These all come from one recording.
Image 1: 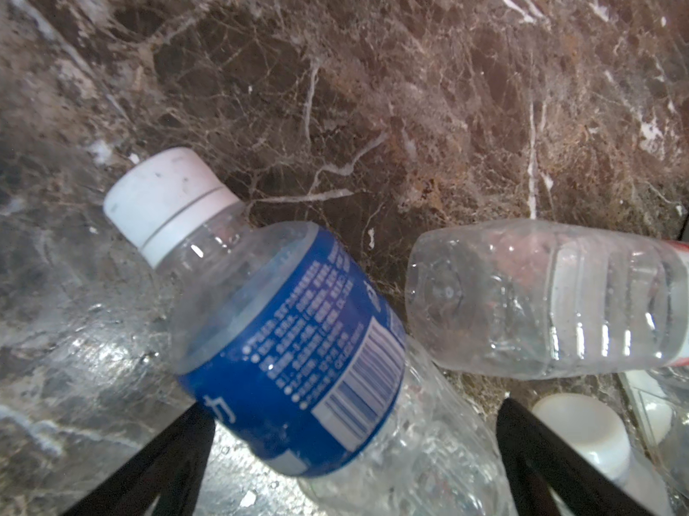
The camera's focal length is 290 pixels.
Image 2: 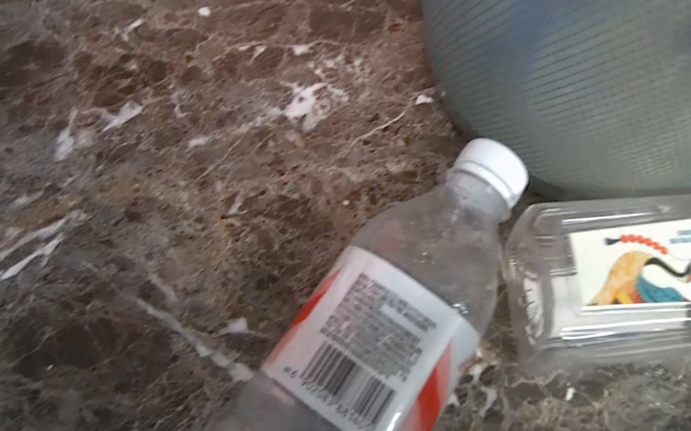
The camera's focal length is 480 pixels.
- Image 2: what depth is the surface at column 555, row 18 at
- 145 mm
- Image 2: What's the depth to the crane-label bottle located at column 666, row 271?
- 152 mm
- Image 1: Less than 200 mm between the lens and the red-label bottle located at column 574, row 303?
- yes
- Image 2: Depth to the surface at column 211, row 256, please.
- 247 mm
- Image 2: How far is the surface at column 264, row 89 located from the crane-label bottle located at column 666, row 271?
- 217 mm
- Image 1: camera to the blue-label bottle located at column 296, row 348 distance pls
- 72 mm
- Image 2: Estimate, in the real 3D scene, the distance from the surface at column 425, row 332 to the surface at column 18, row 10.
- 295 mm
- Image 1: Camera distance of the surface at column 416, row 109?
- 151 mm
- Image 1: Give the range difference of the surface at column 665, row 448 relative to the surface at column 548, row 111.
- 39 mm
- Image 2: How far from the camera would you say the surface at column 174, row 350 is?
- 233 mm
